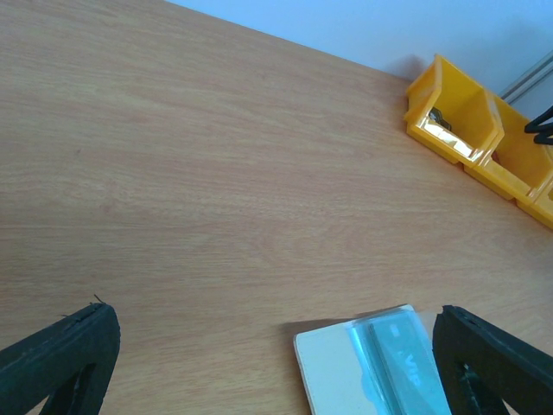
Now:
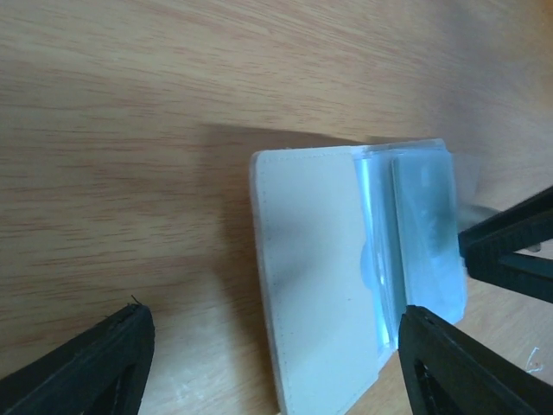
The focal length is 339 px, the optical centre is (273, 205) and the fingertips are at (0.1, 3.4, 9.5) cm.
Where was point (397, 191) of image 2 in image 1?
[376, 342]
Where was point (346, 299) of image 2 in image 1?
[356, 408]
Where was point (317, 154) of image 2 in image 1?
[325, 330]
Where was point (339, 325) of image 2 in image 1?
out of view
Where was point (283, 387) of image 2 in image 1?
out of view
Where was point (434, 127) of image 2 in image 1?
[401, 298]
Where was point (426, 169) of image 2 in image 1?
[395, 326]
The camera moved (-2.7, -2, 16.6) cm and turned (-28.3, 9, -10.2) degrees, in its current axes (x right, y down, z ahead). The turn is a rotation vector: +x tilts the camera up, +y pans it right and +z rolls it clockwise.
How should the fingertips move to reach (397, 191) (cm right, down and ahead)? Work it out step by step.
Match in image 1: (376, 342)
Lens distortion: small
Corrected for the turn = (376, 342) rotated by (28.3, -9, 10.2) degrees = (305, 176)
Disparity in x = 305 - 397 = -92 px
Pixels from centre = 305 - 273 = 32 px
Depth = (focal length · move right - pixels from centre · move ahead) / disparity = (339 · (-2.7) - 32 · 16.6) / (-92) = (-915.3 - 531.2) / (-92) = -1446.5 / (-92) = 15.7 cm
Right of the camera = (x - centre x) · depth / focal length = (397 - 273) · 15.7 / 339 = 5.7 cm
Down from the camera = (y - centre y) · depth / focal length = (191 - 205) · 15.7 / 339 = -0.6 cm
Offset = (right, down, depth) - fingertips = (5.7, -0.6, 15.7) - (0.1, 3.4, 9.5) = (5.6, -4.0, 6.2) cm
Between the fingers? no
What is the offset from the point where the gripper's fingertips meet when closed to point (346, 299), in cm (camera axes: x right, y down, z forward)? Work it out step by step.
Match in image 1: (356, 408)
Lens distortion: small
Corrected for the turn = (356, 408) rotated by (28.3, -9, 10.2) degrees = (275, 224)
Disparity in y = 224 - 299 = -75 px
Pixels from centre = 224 - 205 = 19 px
Depth = (focal length · move down - pixels from centre · move ahead) / disparity = (339 · (-2) - 19 · 16.6) / (-75) = (-678 - 315.4) / (-75) = -993.4 / (-75) = 13.2 cm
Right of the camera = (x - centre x) · depth / focal length = (346 - 273) · 13.2 / 339 = 2.8 cm
Down from the camera = (y - centre y) · depth / focal length = (299 - 205) · 13.2 / 339 = 3.7 cm
Offset = (right, down, depth) - fingertips = (2.8, 3.7, 13.2) - (0.1, 3.4, 9.5) = (2.7, 0.3, 3.7) cm
Between the fingers? no
